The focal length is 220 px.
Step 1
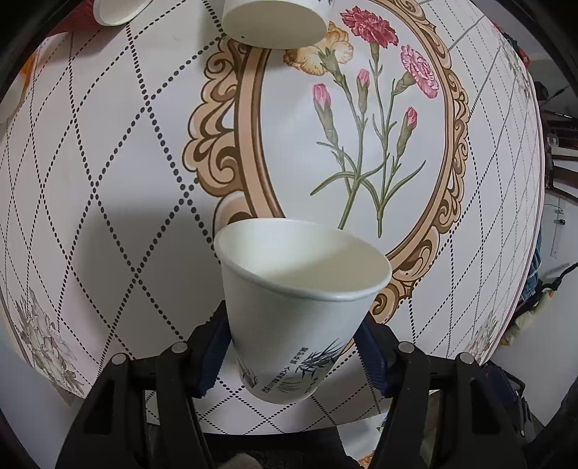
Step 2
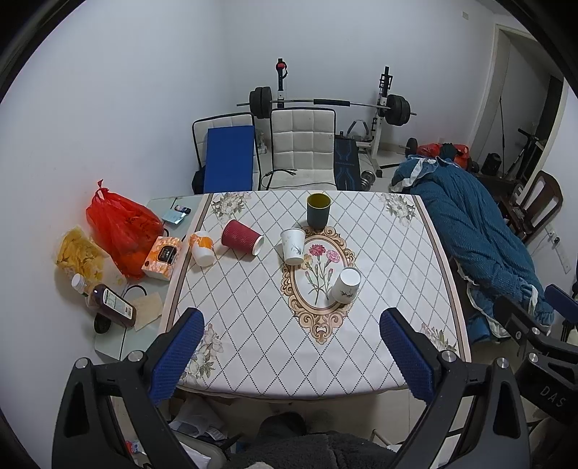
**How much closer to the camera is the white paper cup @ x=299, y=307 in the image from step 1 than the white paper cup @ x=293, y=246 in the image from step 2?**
21.1 inches

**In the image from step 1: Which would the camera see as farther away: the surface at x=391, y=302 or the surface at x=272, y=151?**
the surface at x=391, y=302

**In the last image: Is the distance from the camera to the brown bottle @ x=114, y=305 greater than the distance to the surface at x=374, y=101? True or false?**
false

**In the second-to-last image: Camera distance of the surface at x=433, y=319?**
around 9.9 inches

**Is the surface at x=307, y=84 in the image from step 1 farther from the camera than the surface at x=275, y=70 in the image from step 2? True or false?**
false

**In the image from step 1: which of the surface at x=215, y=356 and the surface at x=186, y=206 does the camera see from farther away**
the surface at x=186, y=206

